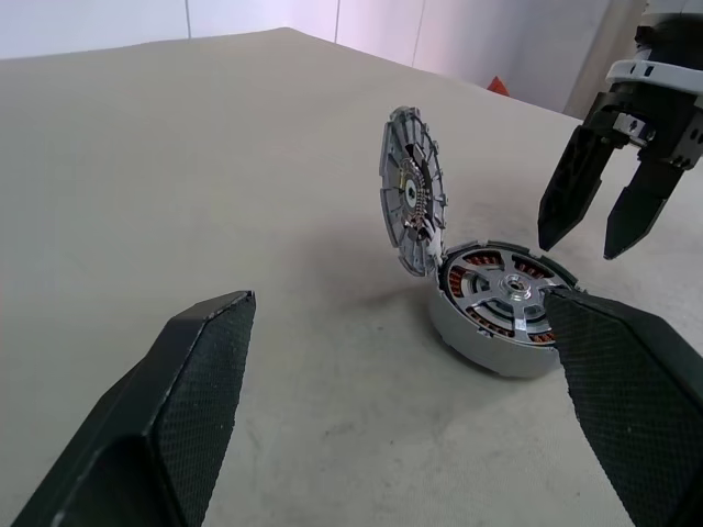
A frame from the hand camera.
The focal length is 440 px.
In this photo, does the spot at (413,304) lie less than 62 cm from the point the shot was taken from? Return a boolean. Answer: true
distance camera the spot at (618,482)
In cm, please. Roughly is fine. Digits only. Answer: 7
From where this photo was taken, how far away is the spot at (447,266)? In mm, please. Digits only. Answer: 252
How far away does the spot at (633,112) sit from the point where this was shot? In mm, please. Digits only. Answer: 236
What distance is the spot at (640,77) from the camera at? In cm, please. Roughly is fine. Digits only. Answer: 23
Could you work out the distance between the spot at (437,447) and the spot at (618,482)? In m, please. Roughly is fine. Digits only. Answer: 0.13
